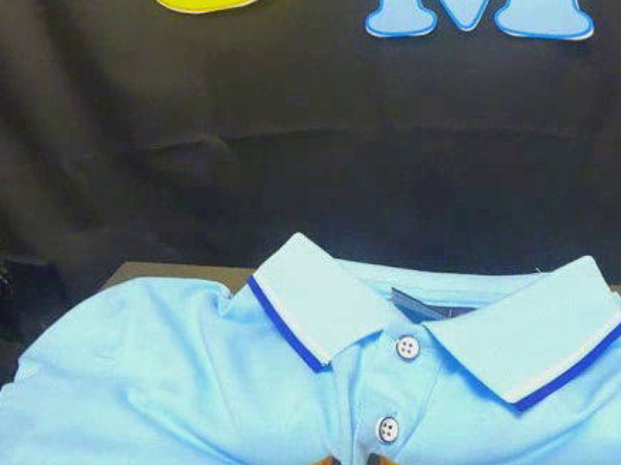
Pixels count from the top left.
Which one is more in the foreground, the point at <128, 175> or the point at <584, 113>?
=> the point at <584, 113>
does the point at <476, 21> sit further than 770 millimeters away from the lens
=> nope
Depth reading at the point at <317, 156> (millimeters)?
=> ~801 millimeters
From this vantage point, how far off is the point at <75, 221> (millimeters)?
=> ~897 millimeters
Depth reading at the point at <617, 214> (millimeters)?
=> ~662 millimeters
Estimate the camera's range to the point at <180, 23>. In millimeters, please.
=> ~734 millimeters
